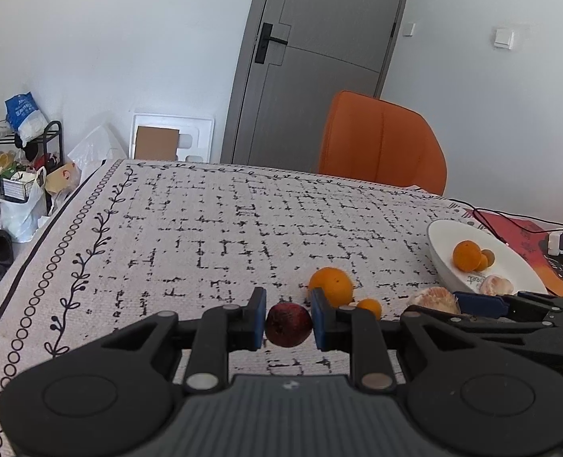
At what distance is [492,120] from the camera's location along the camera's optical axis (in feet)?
2.973

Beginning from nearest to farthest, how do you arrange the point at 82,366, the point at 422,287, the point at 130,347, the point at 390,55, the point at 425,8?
1. the point at 82,366
2. the point at 130,347
3. the point at 422,287
4. the point at 425,8
5. the point at 390,55

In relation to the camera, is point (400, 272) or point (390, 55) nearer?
point (400, 272)

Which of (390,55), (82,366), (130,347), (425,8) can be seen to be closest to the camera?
(82,366)

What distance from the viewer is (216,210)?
34.7 centimetres

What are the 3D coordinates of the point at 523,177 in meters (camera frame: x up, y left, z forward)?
(0.177, -0.860, 0.788)

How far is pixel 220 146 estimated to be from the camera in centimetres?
163.9

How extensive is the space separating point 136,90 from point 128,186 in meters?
1.352

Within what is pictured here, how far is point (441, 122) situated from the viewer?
3.911ft

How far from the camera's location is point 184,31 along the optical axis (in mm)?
1247

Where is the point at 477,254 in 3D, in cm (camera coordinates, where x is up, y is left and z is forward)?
(-3.5, -25.3, 32.5)

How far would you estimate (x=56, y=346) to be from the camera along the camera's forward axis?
0.489 ft

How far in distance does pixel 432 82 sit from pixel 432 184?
75.5 cm

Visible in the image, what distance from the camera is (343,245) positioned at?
13.22 inches

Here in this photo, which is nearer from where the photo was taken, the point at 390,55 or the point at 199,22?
the point at 199,22

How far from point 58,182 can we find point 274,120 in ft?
4.130

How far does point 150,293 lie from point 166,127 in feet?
4.933

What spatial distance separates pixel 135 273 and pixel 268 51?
1530 millimetres

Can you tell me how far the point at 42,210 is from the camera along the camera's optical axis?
3.812ft

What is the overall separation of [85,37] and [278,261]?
1.709 m

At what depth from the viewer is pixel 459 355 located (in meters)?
0.062

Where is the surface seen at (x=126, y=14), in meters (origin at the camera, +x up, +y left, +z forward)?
(1.116, 0.827, 1.104)

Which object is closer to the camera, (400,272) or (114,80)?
(400,272)
